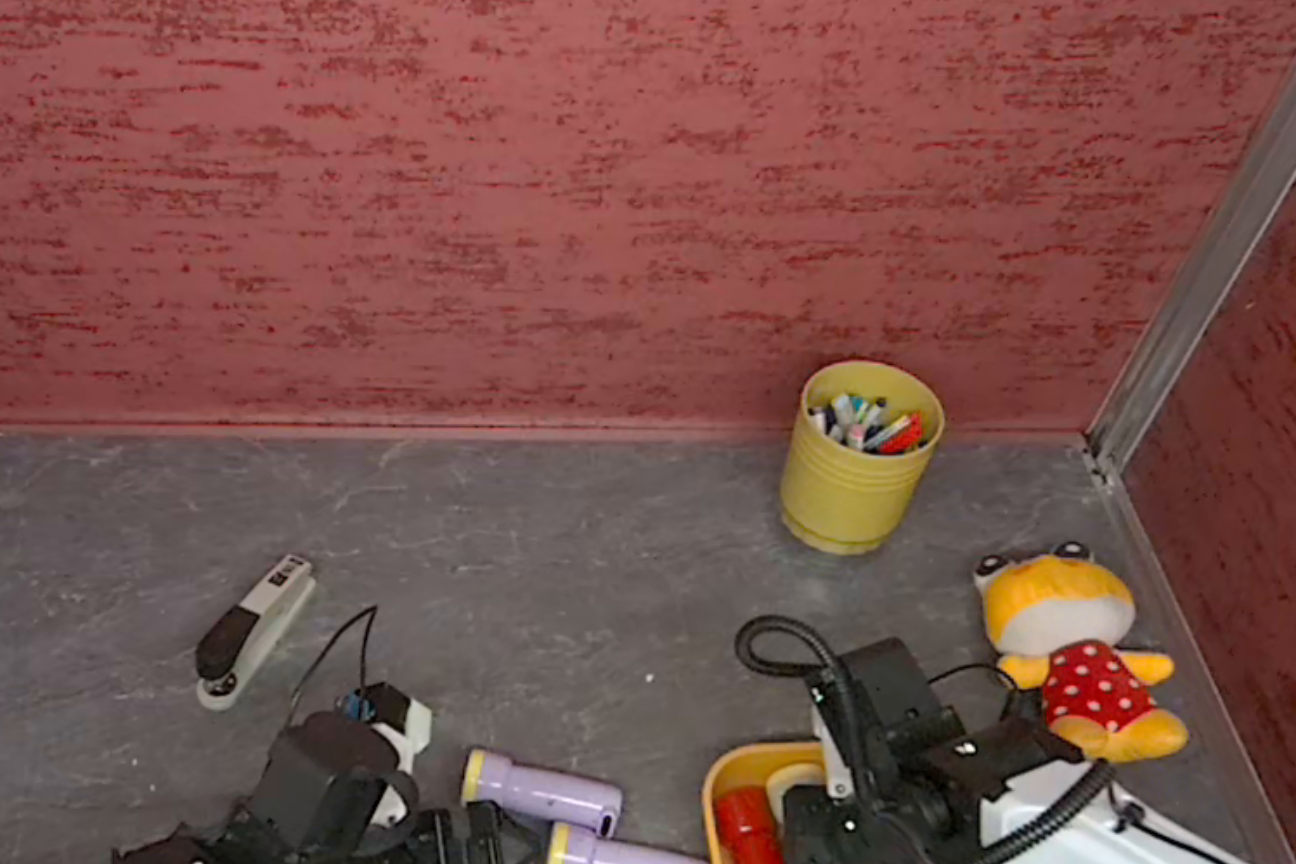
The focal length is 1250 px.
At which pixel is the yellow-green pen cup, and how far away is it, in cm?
(860, 444), 105.1 cm
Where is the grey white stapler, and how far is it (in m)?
(279, 598), 1.059 m
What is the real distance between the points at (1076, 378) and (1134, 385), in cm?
5.0
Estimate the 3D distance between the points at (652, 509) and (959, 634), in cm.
29.1
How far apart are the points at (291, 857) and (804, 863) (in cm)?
34.5
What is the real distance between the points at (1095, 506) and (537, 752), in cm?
61.8
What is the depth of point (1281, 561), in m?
1.03
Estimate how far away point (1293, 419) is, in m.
1.02
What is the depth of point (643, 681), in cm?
105.6
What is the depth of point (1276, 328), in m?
1.04
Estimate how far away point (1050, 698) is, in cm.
100.4
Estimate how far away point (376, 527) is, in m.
1.16
